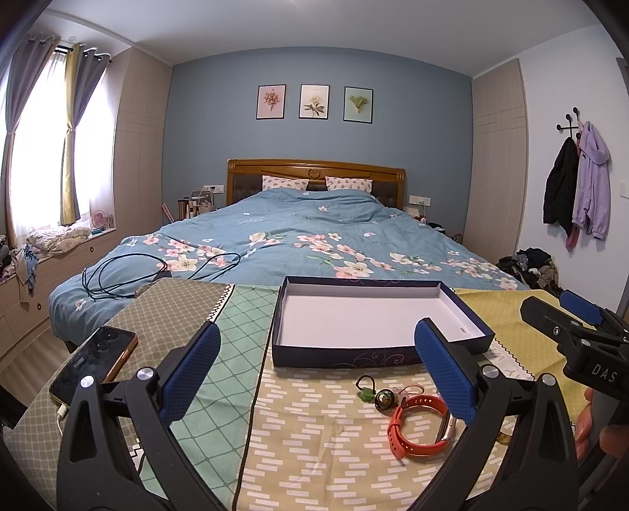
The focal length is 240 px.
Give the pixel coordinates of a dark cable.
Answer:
[129,271]

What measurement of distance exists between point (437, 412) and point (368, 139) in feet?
8.137

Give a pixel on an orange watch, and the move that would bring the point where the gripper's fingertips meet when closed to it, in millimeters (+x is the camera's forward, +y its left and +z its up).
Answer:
[416,427], offset (39, -94, -128)

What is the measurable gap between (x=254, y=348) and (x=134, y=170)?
2.603 meters

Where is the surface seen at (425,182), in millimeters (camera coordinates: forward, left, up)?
(2351, -1174, 759)

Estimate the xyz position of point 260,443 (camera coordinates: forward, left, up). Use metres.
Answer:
(0.151, 0.047, -0.158)

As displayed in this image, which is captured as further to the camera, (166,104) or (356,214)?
(166,104)

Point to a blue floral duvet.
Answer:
(306, 240)

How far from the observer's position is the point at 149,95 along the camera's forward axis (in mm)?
1732

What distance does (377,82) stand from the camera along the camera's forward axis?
2041 millimetres

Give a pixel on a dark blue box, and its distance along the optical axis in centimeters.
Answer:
[346, 350], 24.3 centimeters

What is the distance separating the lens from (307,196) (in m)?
2.060

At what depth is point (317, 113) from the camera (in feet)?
7.137

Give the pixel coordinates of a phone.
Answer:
[94,366]

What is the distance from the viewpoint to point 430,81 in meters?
1.983

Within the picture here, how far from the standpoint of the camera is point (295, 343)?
29.1cm

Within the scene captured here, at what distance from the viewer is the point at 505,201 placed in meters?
1.711

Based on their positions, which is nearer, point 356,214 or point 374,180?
point 356,214

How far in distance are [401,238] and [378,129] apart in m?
1.543

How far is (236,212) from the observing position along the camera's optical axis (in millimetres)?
1592

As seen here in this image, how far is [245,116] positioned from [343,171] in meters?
1.208
